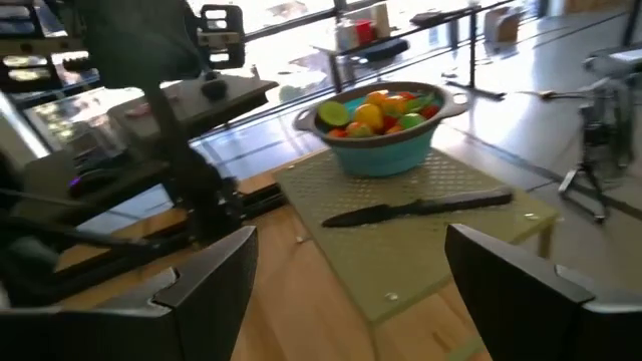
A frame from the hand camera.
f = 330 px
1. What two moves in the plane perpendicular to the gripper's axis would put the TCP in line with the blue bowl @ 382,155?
It's 5.7 centimetres right and 5.8 centimetres down.
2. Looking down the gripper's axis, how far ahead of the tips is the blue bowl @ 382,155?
The blue bowl @ 382,155 is 29.2 centimetres ahead.
